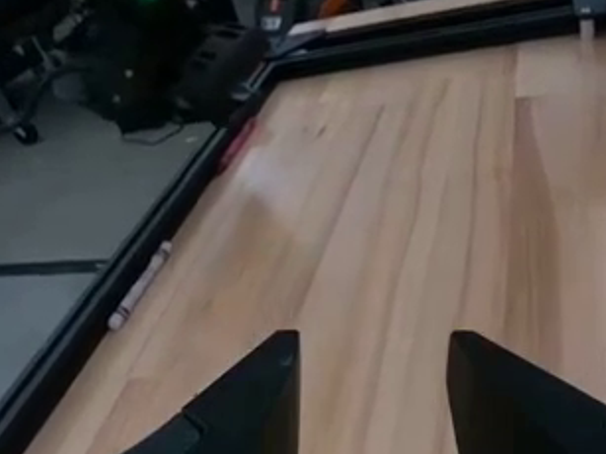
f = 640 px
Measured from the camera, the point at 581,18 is 22 in away.
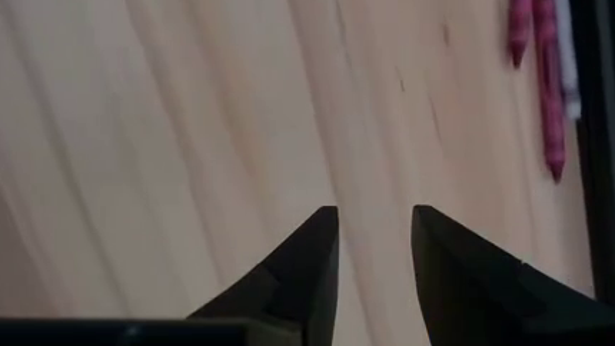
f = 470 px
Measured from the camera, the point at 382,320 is 9 in away.
